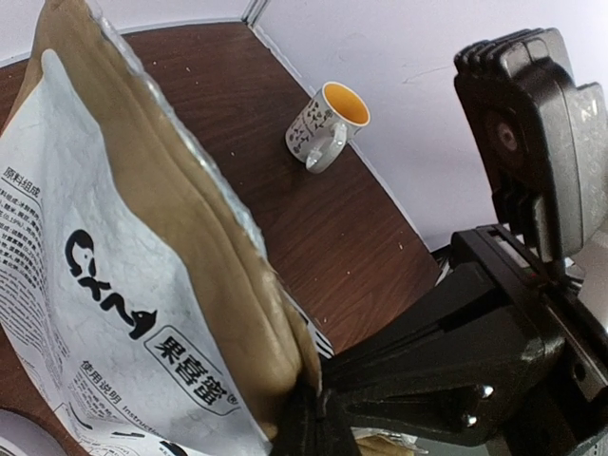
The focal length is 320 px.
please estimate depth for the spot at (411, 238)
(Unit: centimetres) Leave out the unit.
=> 61
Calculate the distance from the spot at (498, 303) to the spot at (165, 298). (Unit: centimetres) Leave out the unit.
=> 11
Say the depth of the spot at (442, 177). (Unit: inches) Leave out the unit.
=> 23
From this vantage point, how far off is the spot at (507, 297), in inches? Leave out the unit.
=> 4
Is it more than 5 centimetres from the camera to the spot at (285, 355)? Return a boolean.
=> true
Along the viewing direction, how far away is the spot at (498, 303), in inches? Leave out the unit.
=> 4
